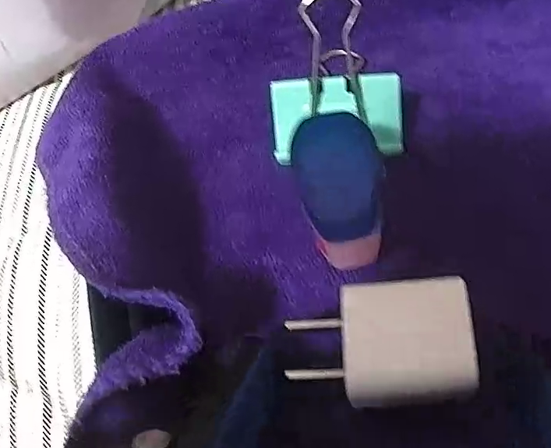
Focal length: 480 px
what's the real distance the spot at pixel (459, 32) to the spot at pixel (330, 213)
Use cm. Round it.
12
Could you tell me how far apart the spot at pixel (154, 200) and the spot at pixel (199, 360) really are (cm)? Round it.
5
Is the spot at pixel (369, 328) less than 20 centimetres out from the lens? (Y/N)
Y
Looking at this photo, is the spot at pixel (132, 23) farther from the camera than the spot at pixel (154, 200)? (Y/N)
Y
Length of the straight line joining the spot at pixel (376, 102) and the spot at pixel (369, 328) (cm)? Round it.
8
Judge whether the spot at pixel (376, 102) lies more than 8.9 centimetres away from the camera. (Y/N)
Y
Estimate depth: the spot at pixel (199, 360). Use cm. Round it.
12
